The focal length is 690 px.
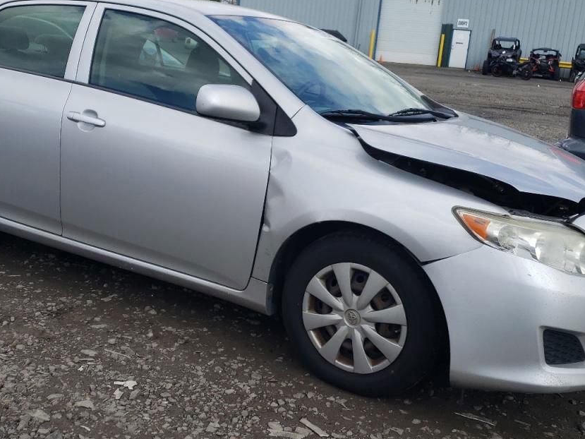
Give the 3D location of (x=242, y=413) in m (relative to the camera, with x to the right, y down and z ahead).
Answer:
(-0.20, 0.77, 2.73)

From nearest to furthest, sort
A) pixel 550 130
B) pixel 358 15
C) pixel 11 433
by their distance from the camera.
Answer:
pixel 11 433 < pixel 550 130 < pixel 358 15

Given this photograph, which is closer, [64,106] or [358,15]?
[64,106]

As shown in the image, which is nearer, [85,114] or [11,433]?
[11,433]

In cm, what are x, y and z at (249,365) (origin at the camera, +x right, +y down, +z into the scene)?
(-20, 66, 312)

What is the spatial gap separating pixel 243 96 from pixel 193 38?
22.1 inches

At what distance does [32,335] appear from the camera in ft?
10.5

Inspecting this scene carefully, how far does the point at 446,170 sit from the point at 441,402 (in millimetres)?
1008

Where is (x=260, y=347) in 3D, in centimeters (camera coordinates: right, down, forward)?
(-16, 61, 331)

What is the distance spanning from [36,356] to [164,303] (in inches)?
32.8

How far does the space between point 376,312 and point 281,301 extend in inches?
22.1

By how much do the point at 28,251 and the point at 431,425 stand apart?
279cm

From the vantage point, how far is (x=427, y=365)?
2.72 meters

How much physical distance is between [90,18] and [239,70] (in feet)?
3.35

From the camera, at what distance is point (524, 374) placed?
257cm

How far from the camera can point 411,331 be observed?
2.68m

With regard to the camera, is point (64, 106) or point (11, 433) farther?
point (64, 106)

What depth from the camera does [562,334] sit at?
255cm

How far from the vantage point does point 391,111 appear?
11.3ft

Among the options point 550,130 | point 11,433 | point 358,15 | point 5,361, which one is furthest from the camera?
point 358,15

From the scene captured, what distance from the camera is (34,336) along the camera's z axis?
320 centimetres

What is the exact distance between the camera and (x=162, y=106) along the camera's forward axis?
3.21 metres

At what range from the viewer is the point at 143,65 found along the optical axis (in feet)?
11.0
